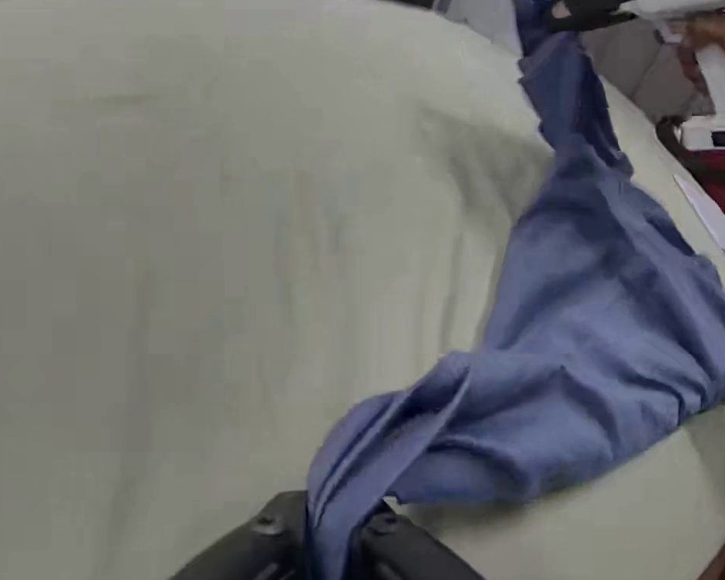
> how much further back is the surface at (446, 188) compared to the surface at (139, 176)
9.5 cm.
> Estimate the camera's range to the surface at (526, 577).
17.3 cm.
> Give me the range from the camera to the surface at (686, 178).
75.3 cm.
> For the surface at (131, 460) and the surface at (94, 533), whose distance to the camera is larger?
The surface at (131, 460).
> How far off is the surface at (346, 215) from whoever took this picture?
30.6 cm.
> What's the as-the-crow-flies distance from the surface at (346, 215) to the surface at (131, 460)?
21.1 cm.
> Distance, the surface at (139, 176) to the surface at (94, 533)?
23.3 cm.
